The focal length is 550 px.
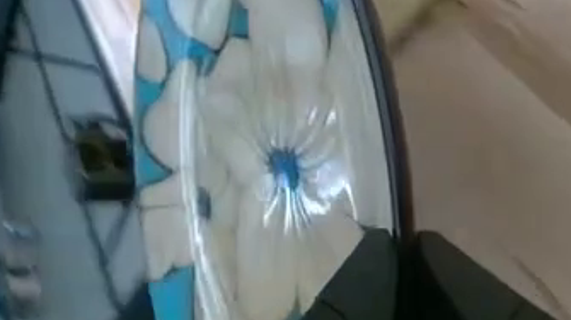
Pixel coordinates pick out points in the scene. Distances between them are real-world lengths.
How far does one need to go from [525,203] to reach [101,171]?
292mm

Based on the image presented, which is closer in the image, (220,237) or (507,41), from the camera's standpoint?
(507,41)

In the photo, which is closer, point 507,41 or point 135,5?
point 507,41

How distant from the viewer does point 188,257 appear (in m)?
0.24

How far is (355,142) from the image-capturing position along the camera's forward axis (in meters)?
0.14

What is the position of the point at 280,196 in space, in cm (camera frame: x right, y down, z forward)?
(-0.1, 1.2, 17.9)

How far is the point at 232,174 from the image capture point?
8.24 inches

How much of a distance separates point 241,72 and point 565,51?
0.364 ft

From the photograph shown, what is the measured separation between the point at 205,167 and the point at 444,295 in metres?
0.17

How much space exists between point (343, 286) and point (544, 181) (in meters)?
0.13

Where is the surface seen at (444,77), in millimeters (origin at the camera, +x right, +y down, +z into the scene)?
(64, -33, 216)

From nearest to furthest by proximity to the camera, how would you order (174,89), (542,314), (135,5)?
1. (542,314)
2. (174,89)
3. (135,5)

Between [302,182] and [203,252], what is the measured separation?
0.273 feet

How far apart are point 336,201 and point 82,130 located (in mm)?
308

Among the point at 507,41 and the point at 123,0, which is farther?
the point at 123,0

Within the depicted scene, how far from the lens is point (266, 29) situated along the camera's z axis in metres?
0.18

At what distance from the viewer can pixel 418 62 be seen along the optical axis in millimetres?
226

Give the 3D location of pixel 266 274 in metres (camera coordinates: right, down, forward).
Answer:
(-0.006, 0.039, 0.190)

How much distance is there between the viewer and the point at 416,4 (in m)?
0.22

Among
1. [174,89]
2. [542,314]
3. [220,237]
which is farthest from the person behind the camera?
[174,89]

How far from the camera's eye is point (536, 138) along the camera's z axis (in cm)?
18.4

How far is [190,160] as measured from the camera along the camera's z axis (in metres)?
0.24

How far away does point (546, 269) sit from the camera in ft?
0.59
